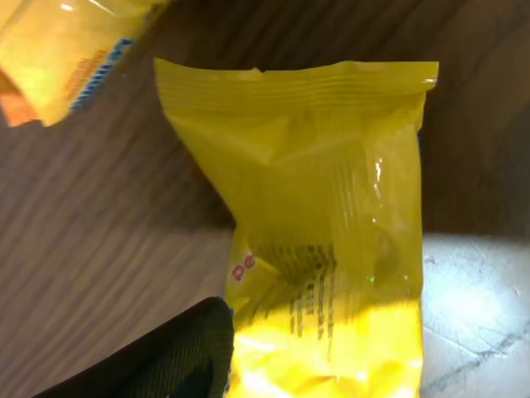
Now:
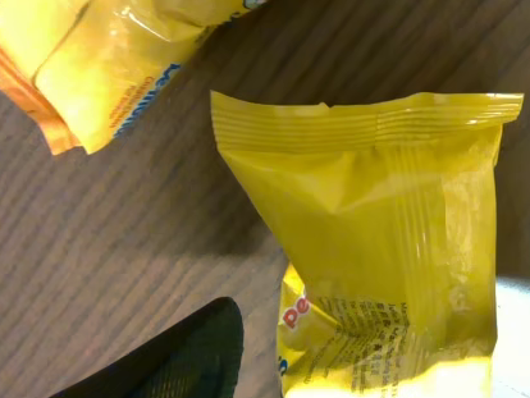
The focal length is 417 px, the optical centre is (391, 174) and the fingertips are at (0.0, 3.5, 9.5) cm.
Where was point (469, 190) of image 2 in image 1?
[393, 149]
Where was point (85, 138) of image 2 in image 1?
[41, 111]
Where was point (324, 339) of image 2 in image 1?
[266, 287]
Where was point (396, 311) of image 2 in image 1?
[324, 253]
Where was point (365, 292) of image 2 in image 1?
[298, 238]
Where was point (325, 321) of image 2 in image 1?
[268, 272]
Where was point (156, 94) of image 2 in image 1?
[110, 68]
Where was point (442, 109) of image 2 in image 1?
[366, 76]
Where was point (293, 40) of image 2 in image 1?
[238, 19]
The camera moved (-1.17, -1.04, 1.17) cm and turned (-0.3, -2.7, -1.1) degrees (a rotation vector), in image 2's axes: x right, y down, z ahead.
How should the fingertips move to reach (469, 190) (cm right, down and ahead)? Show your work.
Same point in image 1: (393, 149)
Lens distortion: small
Corrected for the turn = (393, 149) rotated by (0.3, 2.7, 1.1) degrees = (413, 147)
Parallax in x = 413 - 469 = -56 px
Pixels from centre = 413 - 391 = 22 px
Depth = (focal length × move right - pixels from centre × move ahead) / parallax = (417 × (-1.17) - 22 × 1.17) / (-56) = (-487.89 - 25.74) / (-56) = -513.63 / (-56) = 9.2 cm
Right of the camera = (x - centre x) × depth / focal length = (469 - 391) × 9.2 / 417 = 1.7 cm
Down from the camera = (y - centre y) × depth / focal length = (190 - 174) × 9.2 / 417 = 0.4 cm
From the fingertips = (right, down, depth) - fingertips = (1.7, 0.4, 9.2) - (0.0, 3.5, 9.5) = (1.7, -3.1, -0.3) cm
Between the fingers? no
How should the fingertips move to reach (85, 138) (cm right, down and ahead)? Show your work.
Same point in image 1: (41, 111)
Lens distortion: small
Corrected for the turn = (41, 111) rotated by (0.3, 2.7, 1.1) degrees = (74, 105)
Parallax in y = 105 - 138 = -33 px
Pixels from centre = 105 - 174 = -69 px
Depth = (focal length × move down - pixels from centre × move ahead) / parallax = (417 × (-1.04) - (-69) × 1.17) / (-33) = (-433.68 - (-80.73)) / (-33) = -352.95 / (-33) = 10.7 cm
Right of the camera ≈ -8.0 cm
Down from the camera ≈ -0.9 cm
From the fingertips = (right, down, depth) - fingertips = (-8.0, -0.9, 10.7) - (0.0, 3.5, 9.5) = (-8.0, -4.4, 1.2) cm
Between the fingers? no
